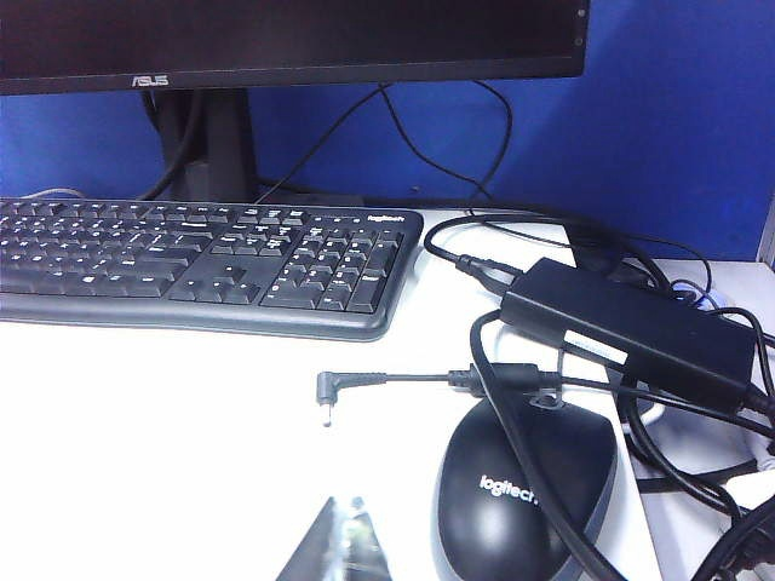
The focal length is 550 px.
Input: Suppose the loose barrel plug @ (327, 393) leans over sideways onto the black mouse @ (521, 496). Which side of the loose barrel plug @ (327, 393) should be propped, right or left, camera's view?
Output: right
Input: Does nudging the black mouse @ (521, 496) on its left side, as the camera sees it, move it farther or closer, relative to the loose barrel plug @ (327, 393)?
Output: farther
